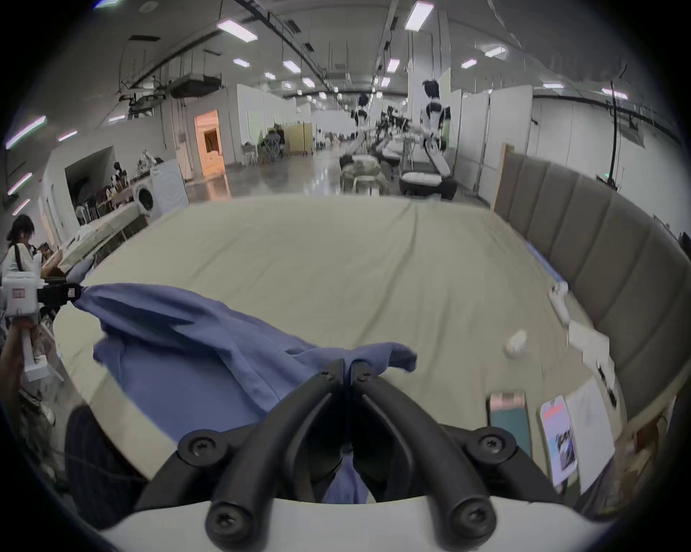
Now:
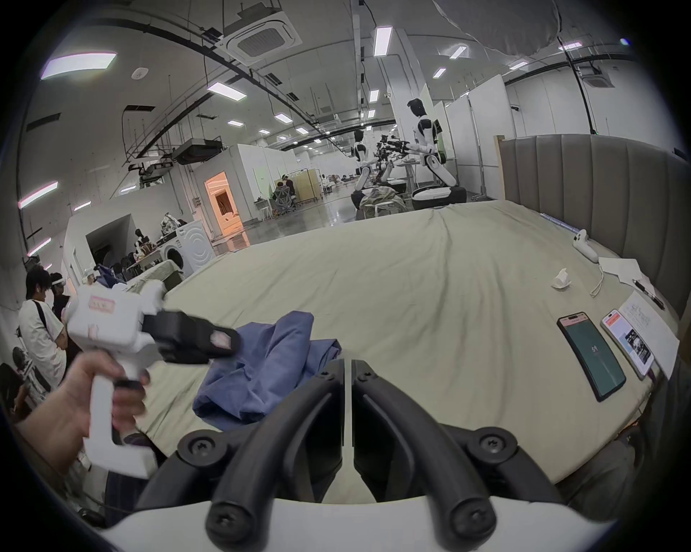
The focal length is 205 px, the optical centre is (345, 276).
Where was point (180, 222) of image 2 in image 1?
[157, 161]
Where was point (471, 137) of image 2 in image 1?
[480, 133]
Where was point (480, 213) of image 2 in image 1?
[460, 221]
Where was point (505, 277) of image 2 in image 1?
[452, 320]
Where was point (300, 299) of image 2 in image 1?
[228, 289]
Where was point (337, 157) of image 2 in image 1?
[339, 115]
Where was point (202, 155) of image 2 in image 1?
[197, 90]
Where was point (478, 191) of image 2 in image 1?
[470, 187]
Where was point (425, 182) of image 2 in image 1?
[420, 162]
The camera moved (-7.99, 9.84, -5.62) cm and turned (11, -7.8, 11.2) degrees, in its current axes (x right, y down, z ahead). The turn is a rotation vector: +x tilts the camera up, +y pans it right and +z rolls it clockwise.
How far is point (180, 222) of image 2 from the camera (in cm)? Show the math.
Same point in image 1: (157, 161)
Lens distortion: too large to triangulate
Depth by eye ≈ 232.0 cm
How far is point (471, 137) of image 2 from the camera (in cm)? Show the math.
Same point in image 1: (480, 133)
Lens distortion: too large to triangulate
Depth by eye ≈ 242.7 cm
